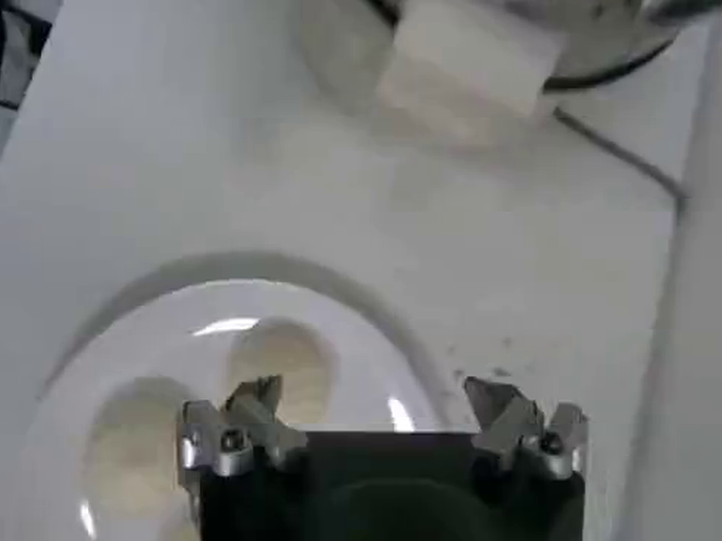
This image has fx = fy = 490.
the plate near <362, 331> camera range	40.2 cm.
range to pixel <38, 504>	33.3 cm.
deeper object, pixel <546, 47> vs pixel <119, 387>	Pixel <119, 387>.
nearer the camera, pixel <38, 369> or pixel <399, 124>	Pixel <38, 369>.
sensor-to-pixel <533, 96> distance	26.2 cm.
